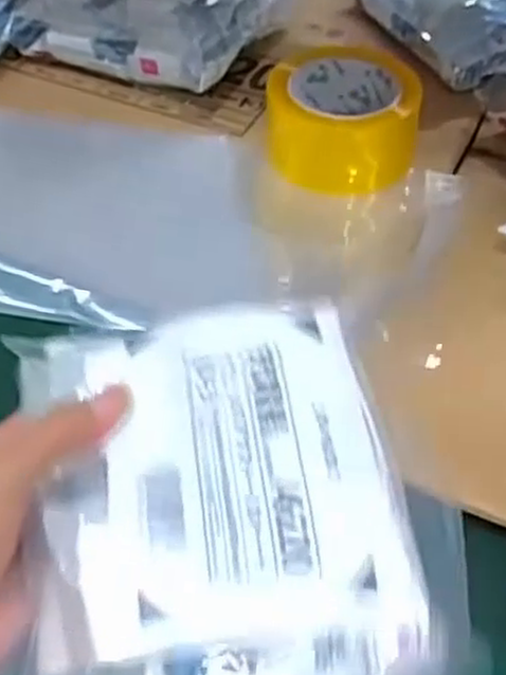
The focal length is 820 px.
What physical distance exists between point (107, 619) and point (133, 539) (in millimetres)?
29

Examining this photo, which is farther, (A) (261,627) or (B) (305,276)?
(B) (305,276)

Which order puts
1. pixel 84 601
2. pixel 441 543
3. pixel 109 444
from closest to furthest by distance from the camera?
pixel 84 601
pixel 109 444
pixel 441 543

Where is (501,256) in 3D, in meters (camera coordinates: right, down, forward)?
(0.167, -0.054, 0.539)

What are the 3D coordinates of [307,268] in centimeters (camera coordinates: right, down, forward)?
(3.6, -4.5, 53.3)

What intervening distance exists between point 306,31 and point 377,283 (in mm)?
326

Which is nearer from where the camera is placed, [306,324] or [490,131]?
[306,324]

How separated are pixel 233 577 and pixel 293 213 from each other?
38.8 centimetres

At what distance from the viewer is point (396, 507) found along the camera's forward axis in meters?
0.314

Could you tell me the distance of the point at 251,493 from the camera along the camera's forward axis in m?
0.308

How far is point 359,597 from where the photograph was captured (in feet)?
0.957

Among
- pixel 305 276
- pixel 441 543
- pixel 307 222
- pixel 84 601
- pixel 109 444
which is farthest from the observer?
pixel 307 222

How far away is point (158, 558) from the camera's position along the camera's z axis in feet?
0.957

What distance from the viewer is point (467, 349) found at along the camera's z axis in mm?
499

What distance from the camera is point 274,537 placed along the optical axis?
0.298 meters

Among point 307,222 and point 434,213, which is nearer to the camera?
point 434,213

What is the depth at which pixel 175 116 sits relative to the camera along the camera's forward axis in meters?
0.650

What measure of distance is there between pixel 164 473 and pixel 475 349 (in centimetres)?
25.7

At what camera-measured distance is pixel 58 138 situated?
63.8 centimetres

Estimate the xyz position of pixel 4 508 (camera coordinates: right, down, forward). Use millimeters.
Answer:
(-92, 63, 308)

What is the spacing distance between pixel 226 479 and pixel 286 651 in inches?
2.56

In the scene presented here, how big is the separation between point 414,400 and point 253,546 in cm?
21.2

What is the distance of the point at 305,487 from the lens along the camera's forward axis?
1.017 ft
